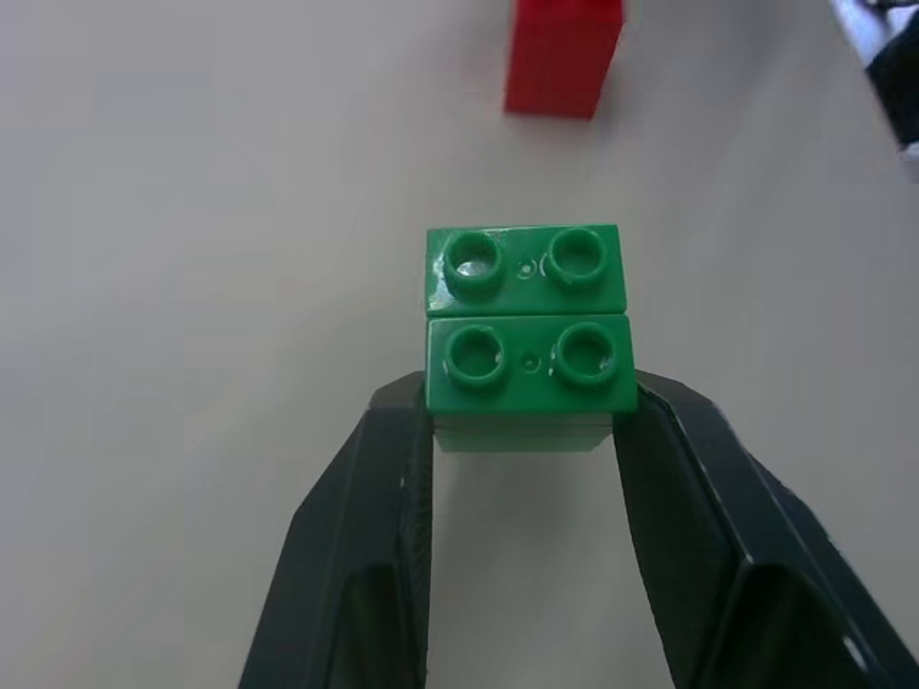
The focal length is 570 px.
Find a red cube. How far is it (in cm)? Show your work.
Position in the image: (563, 46)
Opposite edges: (511, 50), (608, 60)
Size in pixels = sqrt((608 - 511)^2 + (60 - 50)^2) = 98 px
Real size: about 2.9 cm
Depth = focal length * real size / size in pixels = 570 * 2.9 / 98 = 16.9 cm
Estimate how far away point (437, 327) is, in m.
0.091
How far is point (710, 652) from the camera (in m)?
0.065
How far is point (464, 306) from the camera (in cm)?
9.3
